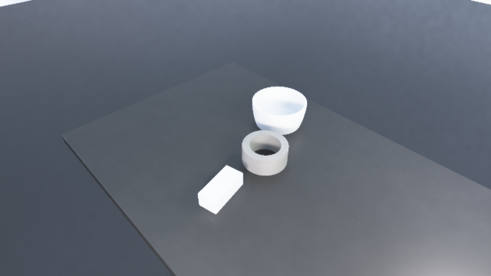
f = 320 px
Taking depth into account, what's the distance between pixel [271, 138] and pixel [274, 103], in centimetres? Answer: 19
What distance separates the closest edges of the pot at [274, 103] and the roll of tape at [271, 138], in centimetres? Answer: 4
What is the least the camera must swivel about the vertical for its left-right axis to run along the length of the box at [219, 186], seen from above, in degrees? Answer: 57
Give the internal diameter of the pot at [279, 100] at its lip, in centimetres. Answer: 14
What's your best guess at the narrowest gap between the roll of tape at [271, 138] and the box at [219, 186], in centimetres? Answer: 4
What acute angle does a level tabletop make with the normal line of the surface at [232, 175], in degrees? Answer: 90
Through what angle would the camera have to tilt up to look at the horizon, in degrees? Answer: 40
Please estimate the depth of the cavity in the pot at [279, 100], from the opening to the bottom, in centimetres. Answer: 6
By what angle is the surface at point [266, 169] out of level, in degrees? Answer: 90
